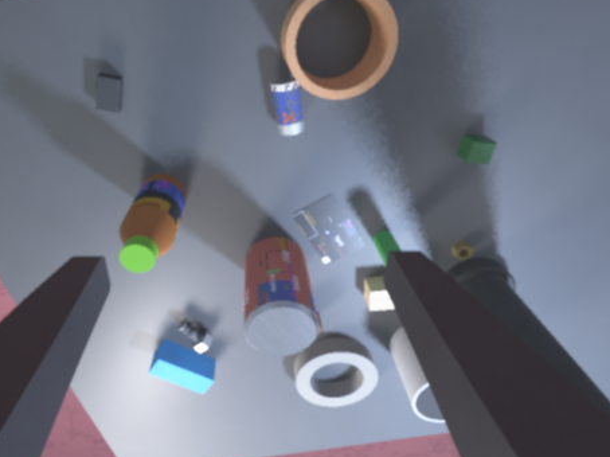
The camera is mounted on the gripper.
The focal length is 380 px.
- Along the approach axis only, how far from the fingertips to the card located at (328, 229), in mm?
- 287 millimeters more.
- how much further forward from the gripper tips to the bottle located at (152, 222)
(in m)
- 0.204 meters or so.
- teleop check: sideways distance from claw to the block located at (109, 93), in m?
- Something like 0.129 meters to the left.
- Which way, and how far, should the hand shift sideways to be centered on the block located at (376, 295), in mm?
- 156 millimeters to the right, roughly.
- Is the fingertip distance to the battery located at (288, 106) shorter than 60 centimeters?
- Yes
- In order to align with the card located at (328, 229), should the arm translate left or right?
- Pretty sure it's right.
